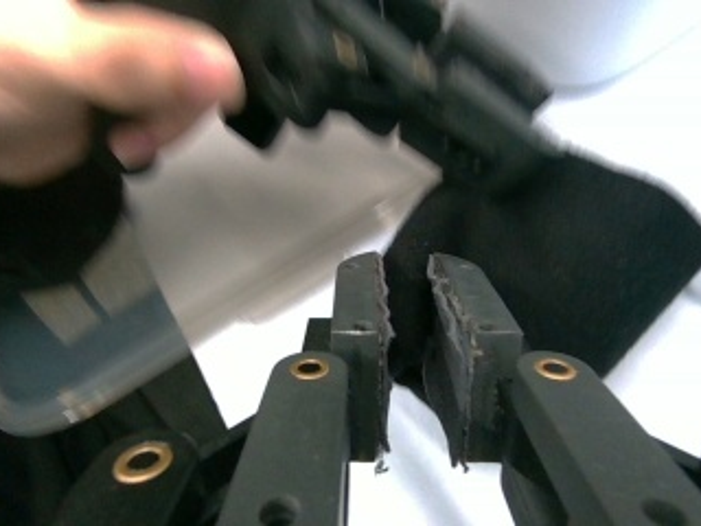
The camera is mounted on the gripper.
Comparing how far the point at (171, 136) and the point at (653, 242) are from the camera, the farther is the point at (171, 136).
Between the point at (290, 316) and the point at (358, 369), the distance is 10 cm.
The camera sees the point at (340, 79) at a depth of 10 cm.
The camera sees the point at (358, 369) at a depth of 7 cm.
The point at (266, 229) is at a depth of 20 cm.
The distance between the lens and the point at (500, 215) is 12 cm.
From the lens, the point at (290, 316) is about 17 cm away.
